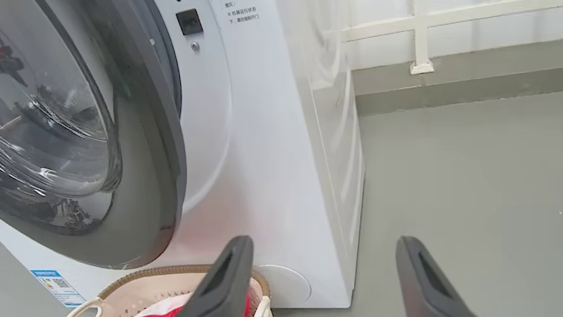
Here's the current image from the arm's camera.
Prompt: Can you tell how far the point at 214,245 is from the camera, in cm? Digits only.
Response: 53.4

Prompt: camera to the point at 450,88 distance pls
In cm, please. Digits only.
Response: 111.8

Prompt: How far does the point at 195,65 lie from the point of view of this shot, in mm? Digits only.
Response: 417

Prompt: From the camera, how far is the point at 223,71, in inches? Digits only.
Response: 16.1

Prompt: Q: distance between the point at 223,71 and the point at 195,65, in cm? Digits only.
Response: 3.2

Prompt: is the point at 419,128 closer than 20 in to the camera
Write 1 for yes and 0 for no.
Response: 0

